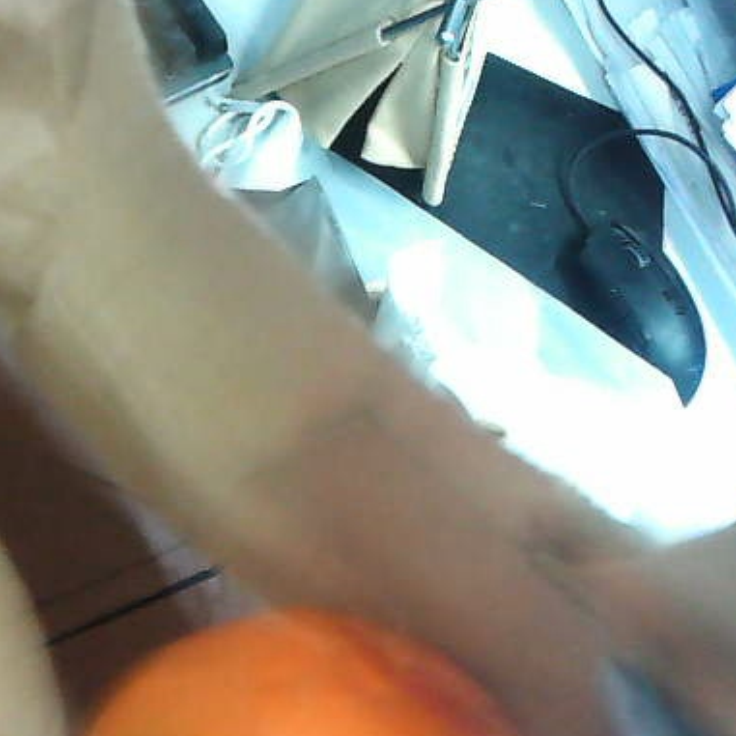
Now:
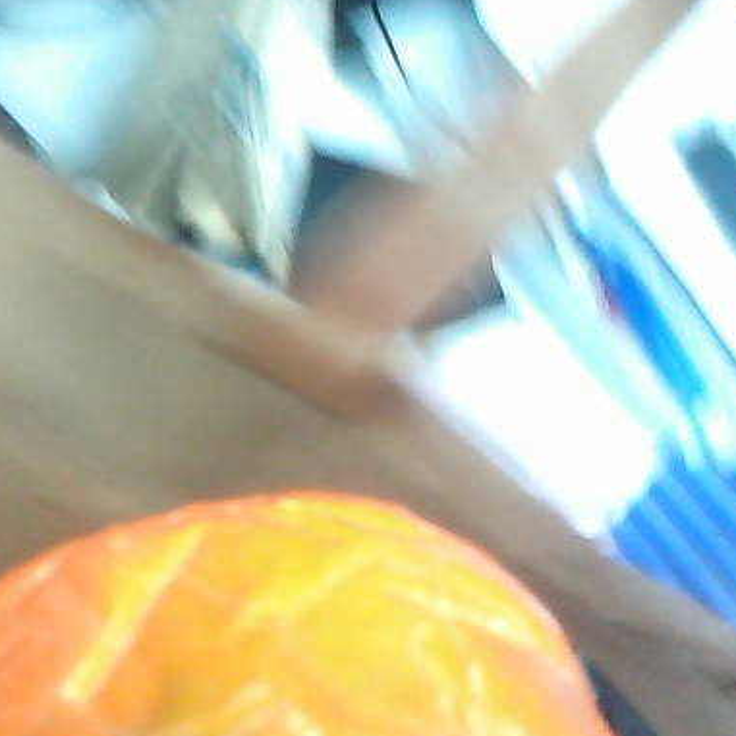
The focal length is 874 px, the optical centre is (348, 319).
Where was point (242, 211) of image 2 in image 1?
[414, 129]
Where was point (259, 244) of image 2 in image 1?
[423, 166]
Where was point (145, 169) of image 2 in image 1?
[323, 69]
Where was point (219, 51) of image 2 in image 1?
out of view
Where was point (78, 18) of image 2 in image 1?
out of view
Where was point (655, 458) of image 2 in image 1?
out of view
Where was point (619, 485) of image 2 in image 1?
out of view
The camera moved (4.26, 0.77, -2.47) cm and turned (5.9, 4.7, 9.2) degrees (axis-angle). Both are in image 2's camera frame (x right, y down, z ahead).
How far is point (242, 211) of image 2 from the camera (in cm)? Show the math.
Match in image 1: (414, 129)
Lens distortion: small
Without the rotation = (414, 129) rotated by (-5.9, -4.7, -9.2) degrees = (318, 219)
Disparity in x = 318 − 242 = 76 px
Pixels from centre = 318 − 348 = -30 px
Depth = (focal length × move right − pixels from centre × move ahead) / disparity = (874 × 4.26 − (-30) × (-2.47)) / 76 = (3723.24 − 74.1) / 76 = 3649.14 / 76 = 48.0 cm
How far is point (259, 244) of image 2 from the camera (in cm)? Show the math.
Match in image 1: (423, 166)
Lens distortion: small
Without the rotation = (423, 166) rotated by (-5.9, -4.7, -9.2) degrees = (333, 253)
Disparity in x = 333 − 259 = 74 px
Pixels from centre = 333 − 348 = -15 px
Depth = (focal length × move right − pixels from centre × move ahead) / disparity = (874 × 4.26 − (-15) × (-2.47)) / 74 = (3723.24 − 37.05) / 74 = 3686.19 / 74 = 49.8 cm
